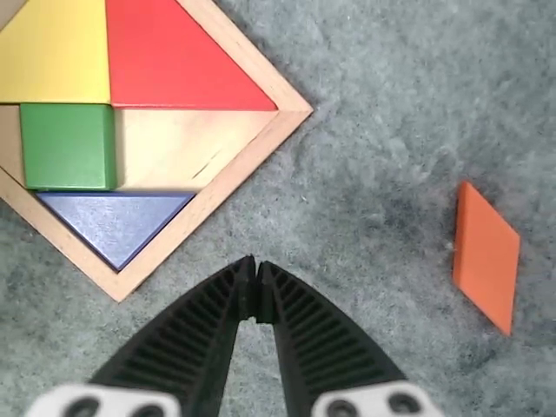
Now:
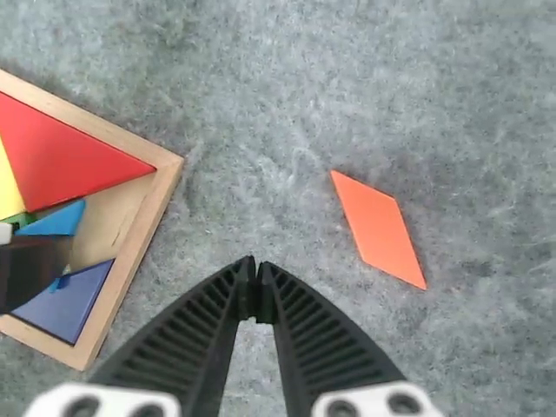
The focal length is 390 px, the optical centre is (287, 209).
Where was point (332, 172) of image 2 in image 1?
[463, 182]
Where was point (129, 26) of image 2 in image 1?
out of view
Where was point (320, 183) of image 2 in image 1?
[446, 190]
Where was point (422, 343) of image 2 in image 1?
[479, 384]
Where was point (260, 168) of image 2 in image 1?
[389, 150]
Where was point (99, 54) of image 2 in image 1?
out of view
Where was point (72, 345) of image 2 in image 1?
[116, 271]
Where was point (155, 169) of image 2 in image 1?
[276, 109]
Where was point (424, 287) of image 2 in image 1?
[507, 330]
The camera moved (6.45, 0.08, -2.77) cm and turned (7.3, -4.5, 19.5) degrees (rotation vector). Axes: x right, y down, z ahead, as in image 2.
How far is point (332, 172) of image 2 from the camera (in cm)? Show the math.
Same point in image 1: (463, 182)
Lens distortion: small
With the camera's turn undone = (463, 182) rotated by (-7.3, 4.5, -19.5) degrees = (487, 167)
Disparity in x = 487 - 332 = 155 px
Pixels from centre = 487 - 287 = 200 px
Depth = (focal length × move right - pixels from centre × move ahead) / disparity = (390 × 6.45 - 200 × (-2.77)) / 155 = (2515.5 - (-554)) / 155 = 3069.5 / 155 = 19.8 cm
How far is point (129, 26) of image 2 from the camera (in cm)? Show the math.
Same point in image 1: out of view, so can't triangulate
Depth by eye ≈ 20.4 cm
